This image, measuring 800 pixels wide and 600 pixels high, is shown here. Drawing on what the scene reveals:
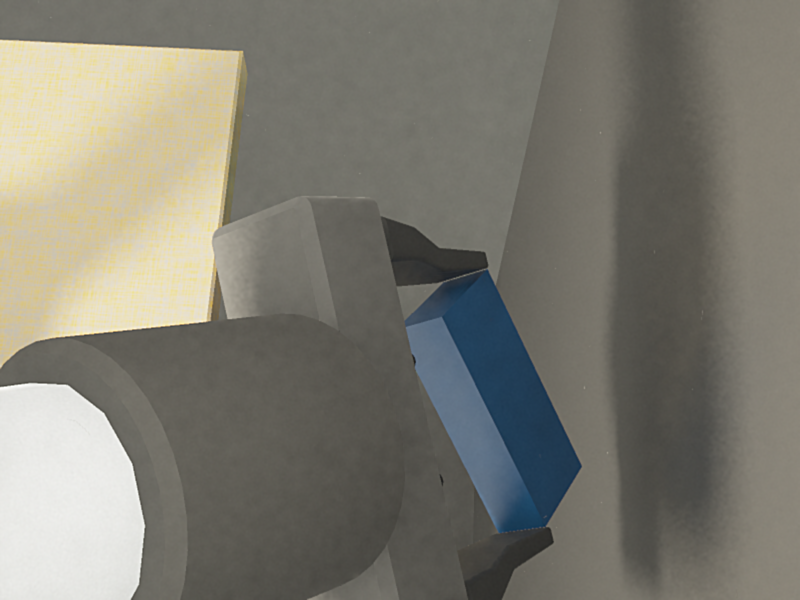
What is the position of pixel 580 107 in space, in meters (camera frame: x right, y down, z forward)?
(0.092, -0.098, 0.578)

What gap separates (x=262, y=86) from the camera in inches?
57.95

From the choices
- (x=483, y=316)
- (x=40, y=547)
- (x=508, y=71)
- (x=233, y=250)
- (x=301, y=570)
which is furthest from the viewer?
(x=508, y=71)

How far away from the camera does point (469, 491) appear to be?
4.170ft

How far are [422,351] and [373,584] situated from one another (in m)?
0.090

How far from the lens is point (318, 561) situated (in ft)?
0.833

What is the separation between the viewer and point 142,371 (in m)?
0.226

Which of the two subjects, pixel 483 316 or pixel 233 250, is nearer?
pixel 233 250

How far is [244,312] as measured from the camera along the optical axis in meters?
0.305

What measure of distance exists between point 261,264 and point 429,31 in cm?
125.8

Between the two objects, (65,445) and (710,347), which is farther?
(710,347)

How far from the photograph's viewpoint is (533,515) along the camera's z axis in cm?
36.3

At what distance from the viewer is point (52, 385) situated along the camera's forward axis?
231 millimetres

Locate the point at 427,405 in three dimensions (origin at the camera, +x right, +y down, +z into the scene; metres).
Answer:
(0.032, 0.122, 1.309)

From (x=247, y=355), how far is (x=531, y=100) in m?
1.263

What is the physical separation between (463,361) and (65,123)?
0.453 metres

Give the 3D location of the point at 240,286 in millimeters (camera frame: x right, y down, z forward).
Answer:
(-43, -4, 305)

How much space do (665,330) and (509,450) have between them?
6.3 centimetres

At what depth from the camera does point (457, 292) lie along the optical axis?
362mm

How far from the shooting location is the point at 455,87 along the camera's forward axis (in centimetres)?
147.4

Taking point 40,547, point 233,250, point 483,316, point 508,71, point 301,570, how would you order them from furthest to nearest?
1. point 508,71
2. point 483,316
3. point 233,250
4. point 301,570
5. point 40,547

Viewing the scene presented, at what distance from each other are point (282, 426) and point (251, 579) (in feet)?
0.106
